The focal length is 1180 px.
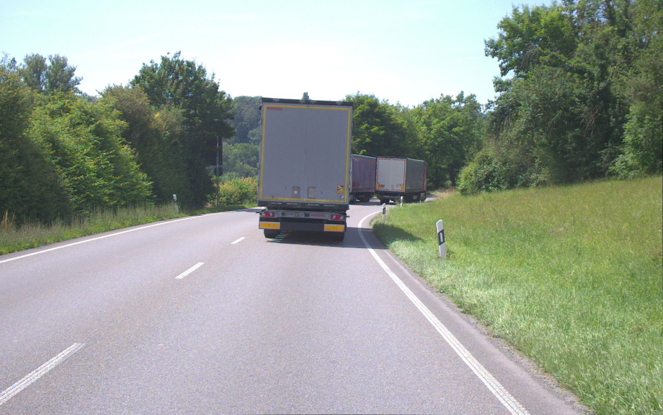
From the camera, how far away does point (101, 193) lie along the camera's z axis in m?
41.3

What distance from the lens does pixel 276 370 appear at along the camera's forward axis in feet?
32.9

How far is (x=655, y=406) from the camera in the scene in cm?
741

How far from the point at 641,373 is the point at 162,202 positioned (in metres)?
44.1

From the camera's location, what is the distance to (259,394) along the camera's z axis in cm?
879

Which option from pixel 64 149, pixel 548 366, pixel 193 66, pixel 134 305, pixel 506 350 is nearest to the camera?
pixel 548 366

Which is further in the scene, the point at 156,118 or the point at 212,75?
the point at 212,75

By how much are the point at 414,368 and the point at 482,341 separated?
212cm

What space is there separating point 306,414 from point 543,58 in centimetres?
7205

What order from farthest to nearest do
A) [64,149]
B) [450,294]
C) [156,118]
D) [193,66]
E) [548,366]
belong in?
1. [193,66]
2. [156,118]
3. [64,149]
4. [450,294]
5. [548,366]

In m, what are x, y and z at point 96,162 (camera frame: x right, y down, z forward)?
(-8.38, -1.47, 42.50)

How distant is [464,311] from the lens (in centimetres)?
1533

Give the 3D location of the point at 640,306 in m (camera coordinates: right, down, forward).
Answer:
(3.85, 1.27, 14.64)

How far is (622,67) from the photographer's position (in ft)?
240

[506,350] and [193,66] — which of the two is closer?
[506,350]

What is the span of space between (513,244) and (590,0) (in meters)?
54.4

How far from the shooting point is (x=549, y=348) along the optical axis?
10420 mm

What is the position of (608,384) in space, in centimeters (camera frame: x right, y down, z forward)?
(199, 127, 841)

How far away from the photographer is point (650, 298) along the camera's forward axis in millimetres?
15354

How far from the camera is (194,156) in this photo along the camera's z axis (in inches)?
2527

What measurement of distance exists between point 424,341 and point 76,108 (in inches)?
1464

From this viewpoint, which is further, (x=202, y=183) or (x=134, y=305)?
(x=202, y=183)

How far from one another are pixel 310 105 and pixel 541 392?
23.4 m
